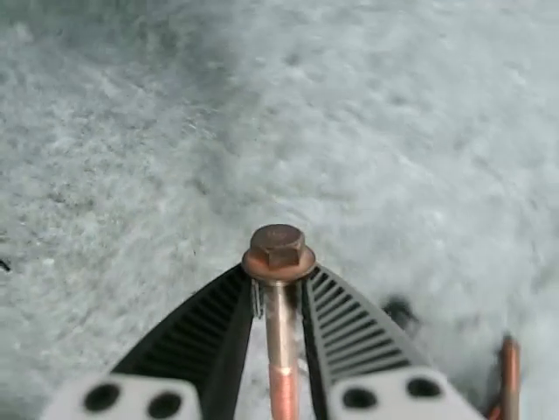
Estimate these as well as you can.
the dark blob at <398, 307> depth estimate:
0.229 m
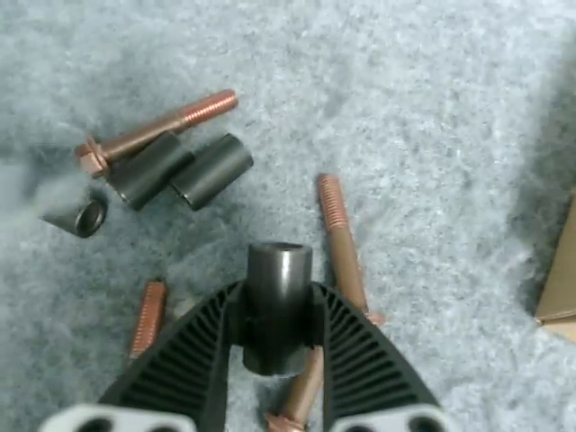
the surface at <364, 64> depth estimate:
0.209 m
